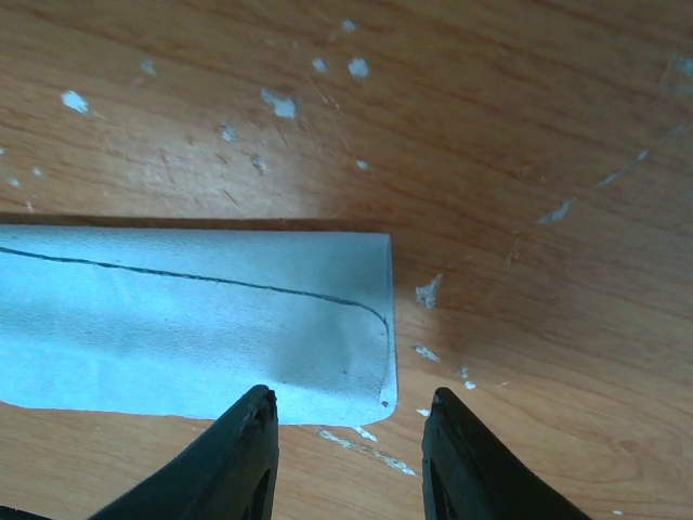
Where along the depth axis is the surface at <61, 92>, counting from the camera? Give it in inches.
~3.2in
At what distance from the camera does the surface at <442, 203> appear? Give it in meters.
~0.081m
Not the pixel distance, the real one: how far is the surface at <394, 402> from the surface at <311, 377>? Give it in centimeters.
~2.3cm
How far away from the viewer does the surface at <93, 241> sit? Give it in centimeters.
~9.6cm
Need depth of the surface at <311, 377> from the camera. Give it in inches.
~4.1in
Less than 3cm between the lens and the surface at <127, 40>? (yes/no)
no
